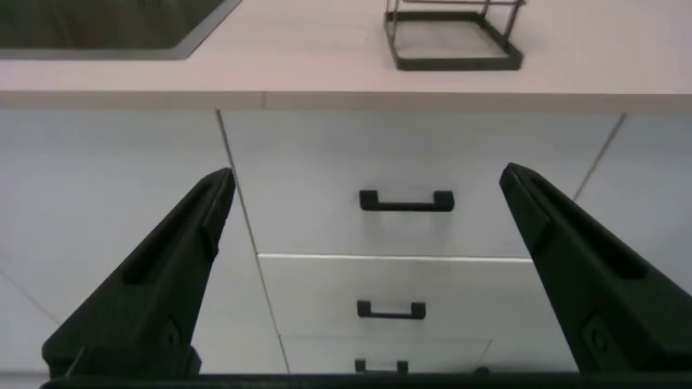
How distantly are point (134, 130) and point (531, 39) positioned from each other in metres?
0.428

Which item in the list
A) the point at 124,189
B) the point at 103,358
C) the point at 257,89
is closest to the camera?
the point at 103,358

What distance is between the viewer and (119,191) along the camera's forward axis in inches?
15.65

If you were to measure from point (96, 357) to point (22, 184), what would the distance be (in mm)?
467

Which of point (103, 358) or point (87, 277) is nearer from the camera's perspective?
point (103, 358)

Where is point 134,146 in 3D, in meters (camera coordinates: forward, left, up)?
(0.354, 0.209, 0.055)

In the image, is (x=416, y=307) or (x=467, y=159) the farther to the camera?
(x=416, y=307)

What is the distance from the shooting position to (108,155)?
0.364 metres

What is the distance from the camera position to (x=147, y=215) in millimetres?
421

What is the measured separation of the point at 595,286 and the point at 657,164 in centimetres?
38.6

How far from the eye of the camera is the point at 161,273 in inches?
3.20

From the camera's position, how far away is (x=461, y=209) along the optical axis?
0.402 metres

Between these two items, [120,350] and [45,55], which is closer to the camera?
[120,350]

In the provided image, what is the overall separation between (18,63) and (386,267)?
0.459 m

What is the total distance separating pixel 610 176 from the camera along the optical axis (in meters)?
0.368

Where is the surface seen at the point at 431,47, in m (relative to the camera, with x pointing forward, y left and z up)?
(0.357, -0.091, 0.157)

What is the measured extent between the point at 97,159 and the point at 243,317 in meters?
0.325

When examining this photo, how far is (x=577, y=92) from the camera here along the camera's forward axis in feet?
0.944

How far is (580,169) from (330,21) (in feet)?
1.089

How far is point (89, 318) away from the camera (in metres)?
0.069

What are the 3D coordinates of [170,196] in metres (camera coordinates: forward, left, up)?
(0.399, 0.194, 0.005)

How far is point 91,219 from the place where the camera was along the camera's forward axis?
432 millimetres

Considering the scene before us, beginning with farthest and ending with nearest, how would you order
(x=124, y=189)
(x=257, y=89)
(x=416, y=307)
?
(x=416, y=307) → (x=124, y=189) → (x=257, y=89)
